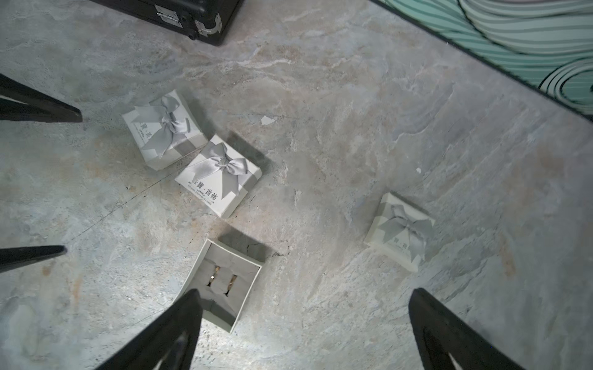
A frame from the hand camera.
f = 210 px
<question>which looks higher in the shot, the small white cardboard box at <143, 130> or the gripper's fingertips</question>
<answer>In the shot, the small white cardboard box at <143, 130> appears higher than the gripper's fingertips.</answer>
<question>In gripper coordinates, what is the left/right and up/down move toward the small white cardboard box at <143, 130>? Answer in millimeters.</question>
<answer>You'd move 201 millimeters to the left and 27 millimeters up.</answer>
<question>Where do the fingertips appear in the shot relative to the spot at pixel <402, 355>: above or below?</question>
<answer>The fingertips appear above the spot at pixel <402, 355> in the shot.</answer>
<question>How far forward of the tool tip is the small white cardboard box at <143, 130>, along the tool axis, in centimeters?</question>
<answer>The small white cardboard box at <143, 130>: 19.6 centimeters.</answer>
